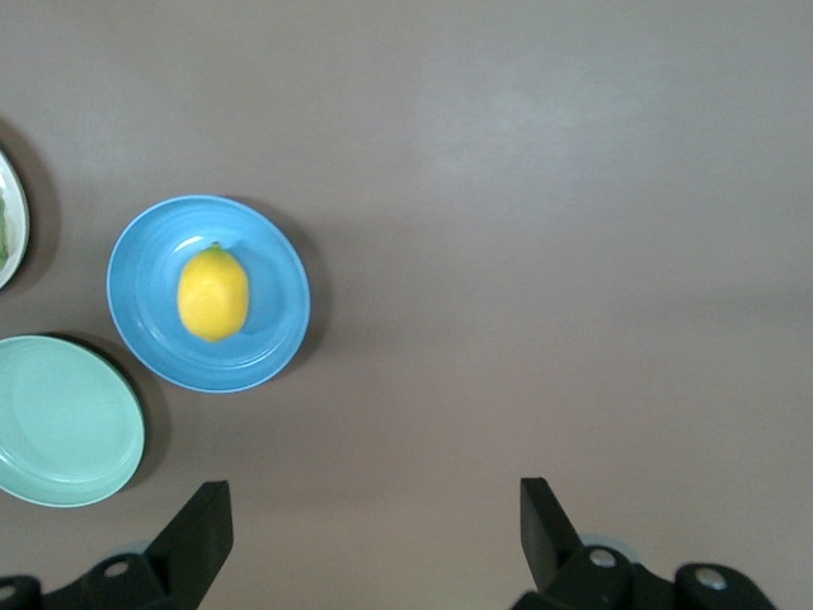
Measure the sideways offset of the lemon from the jaws.
left by 0.164 meters

Which one, up or down in the camera frame, makes the tool point straight at the lemon?
up

Does the blue plate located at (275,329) lie closer than 0.2 meters to the tips of the claw? (Y/N)
N

